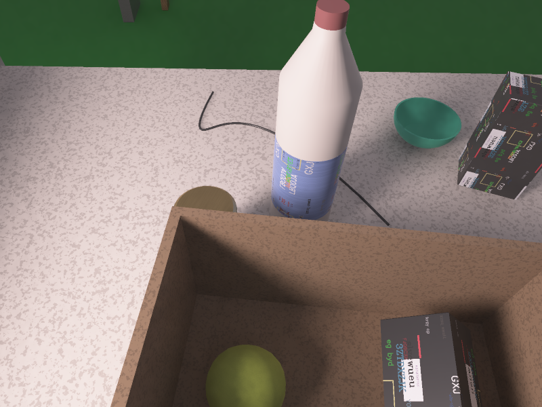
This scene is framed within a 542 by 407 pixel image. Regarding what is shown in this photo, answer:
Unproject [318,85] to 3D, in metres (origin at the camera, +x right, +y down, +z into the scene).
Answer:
(0.046, -0.114, 0.396)

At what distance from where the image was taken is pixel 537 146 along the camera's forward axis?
0.567 metres

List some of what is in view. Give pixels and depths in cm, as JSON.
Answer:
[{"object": "bottle", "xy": [315, 117], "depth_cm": 41.5}, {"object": "box", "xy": [506, 140], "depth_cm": 57.5}, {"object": "bowl", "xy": [426, 122], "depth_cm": 74.5}]

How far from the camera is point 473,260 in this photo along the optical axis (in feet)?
1.325

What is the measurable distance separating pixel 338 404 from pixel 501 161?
16.41 inches

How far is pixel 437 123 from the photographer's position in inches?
28.99

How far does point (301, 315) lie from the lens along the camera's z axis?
51.0cm

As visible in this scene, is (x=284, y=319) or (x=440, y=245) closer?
(x=440, y=245)

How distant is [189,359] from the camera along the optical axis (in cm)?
47.1

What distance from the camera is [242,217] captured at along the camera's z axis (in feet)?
1.288

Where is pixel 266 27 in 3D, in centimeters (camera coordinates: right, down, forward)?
(-2.3, -92.5, 215.5)

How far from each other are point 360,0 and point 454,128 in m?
2.001

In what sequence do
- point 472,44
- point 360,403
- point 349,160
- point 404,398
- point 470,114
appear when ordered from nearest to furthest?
1. point 404,398
2. point 360,403
3. point 349,160
4. point 470,114
5. point 472,44

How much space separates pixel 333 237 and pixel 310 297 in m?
0.133

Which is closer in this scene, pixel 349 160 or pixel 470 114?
pixel 349 160

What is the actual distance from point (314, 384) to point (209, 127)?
0.450 m

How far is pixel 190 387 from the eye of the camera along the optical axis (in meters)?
0.452

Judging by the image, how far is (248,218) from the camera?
392mm
